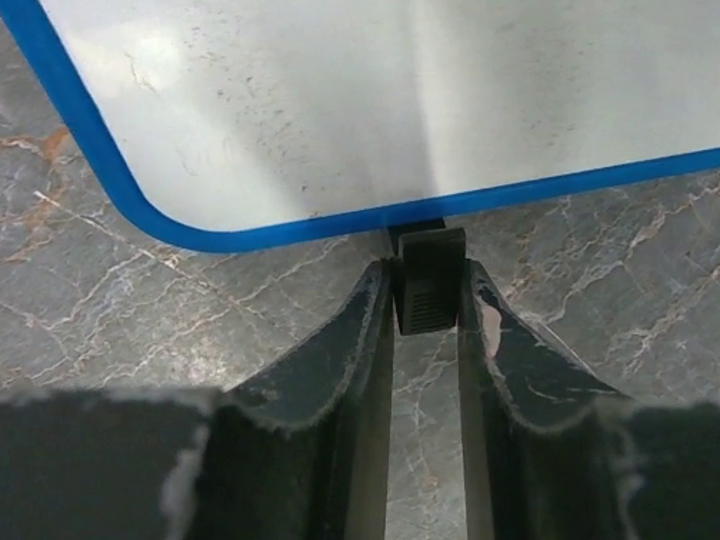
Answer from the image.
[INFO] lateral move to align with the whiteboard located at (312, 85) (inches; use signs: + is right): -0.8
